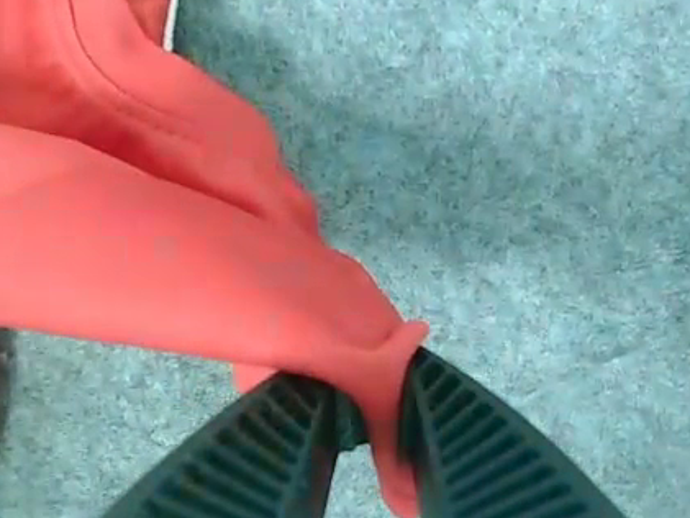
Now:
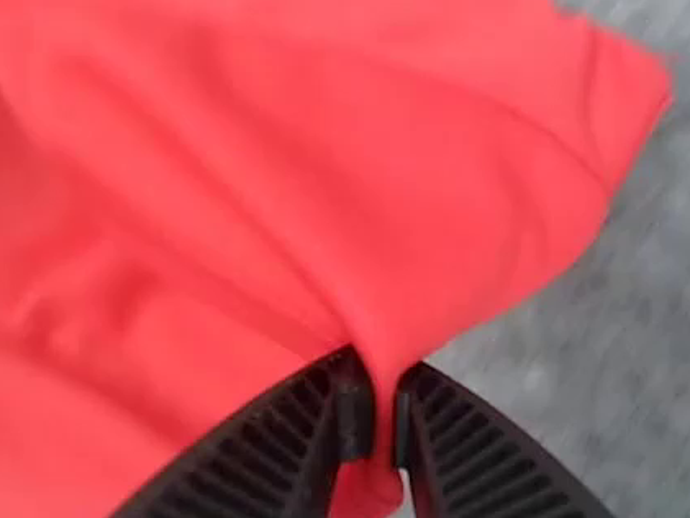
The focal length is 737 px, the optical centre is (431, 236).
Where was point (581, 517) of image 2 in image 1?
on the gripper
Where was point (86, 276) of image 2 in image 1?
hidden
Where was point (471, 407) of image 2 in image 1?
on the gripper
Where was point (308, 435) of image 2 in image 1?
on the gripper
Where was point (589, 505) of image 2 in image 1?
on the gripper
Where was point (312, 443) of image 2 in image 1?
on the gripper
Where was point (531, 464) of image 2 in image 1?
on the gripper
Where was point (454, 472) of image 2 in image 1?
on the gripper
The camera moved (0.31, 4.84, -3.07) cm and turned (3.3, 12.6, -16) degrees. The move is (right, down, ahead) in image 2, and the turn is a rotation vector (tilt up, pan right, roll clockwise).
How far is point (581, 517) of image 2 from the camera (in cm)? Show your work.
In image 1: it moves with the camera, so can't triangulate
Depth: about 9.1 cm
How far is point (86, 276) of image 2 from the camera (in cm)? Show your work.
In image 1: hidden, so can't triangulate
Depth: about 21.3 cm
